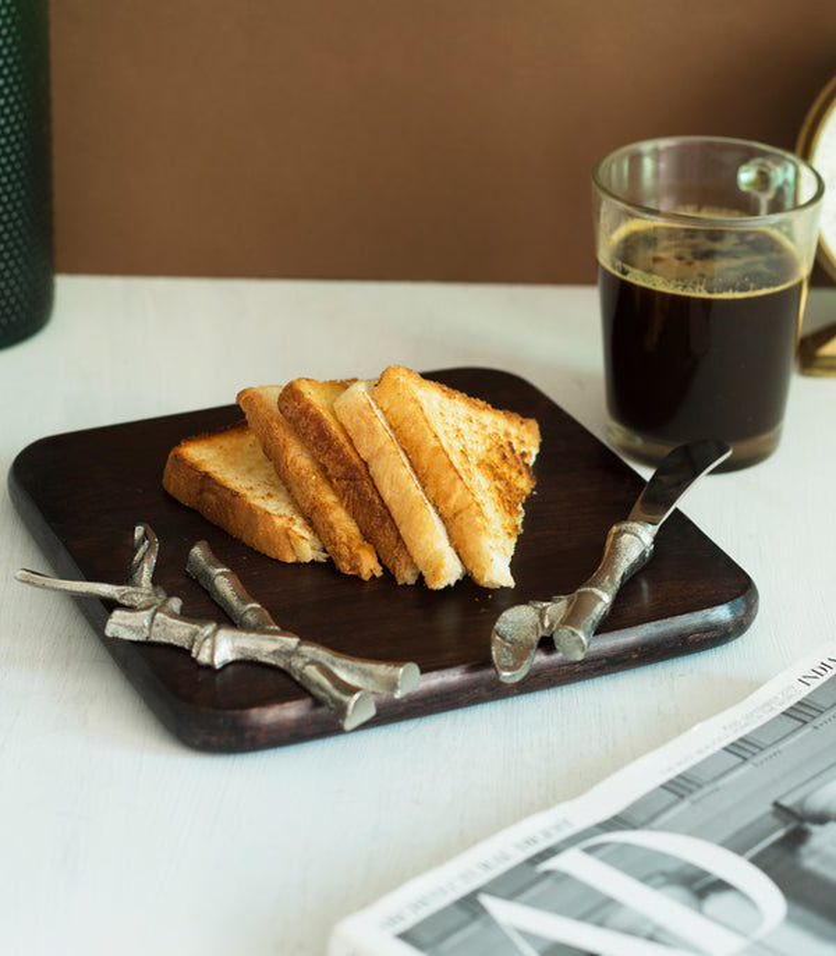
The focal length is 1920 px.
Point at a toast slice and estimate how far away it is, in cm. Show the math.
Position in the image: (466, 466)
Edges: (396, 365), (513, 583)
Apparent size = √((513 - 396)² + (583 - 365)²) = 247 px
True size ≈ 8.5 cm
Depth = focal length · true size / apparent size = 1920 · 8.5 / 247 = 66.1 cm
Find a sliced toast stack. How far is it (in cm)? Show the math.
Position in the image: (367, 477)
Edges: (166, 463), (531, 491)
Apparent size = √((531 - 166)² + (491 - 463)²) = 366 px
True size ≈ 12.5 cm
Depth = focal length · true size / apparent size = 1920 · 12.5 / 366 = 65.6 cm
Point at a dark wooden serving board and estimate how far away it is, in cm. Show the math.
Position in the image: (371, 613)
Edges: (36, 569), (755, 591)
Apparent size = √((755 - 36)² + (591 - 569)²) = 719 px
True size ≈ 23.5 cm
Depth = focal length · true size / apparent size = 1920 · 23.5 / 719 = 62.8 cm
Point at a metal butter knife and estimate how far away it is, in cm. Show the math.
Position in the image: (608, 573)
Edges: (502, 679), (719, 442)
Apparent size = √((719 - 502)² + (679 - 442)²) = 321 px
True size ≈ 10.2 cm
Depth = focal length · true size / apparent size = 1920 · 10.2 / 321 = 61.0 cm
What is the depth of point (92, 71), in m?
0.852
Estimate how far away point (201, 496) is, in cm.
66.0
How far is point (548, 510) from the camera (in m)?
0.677
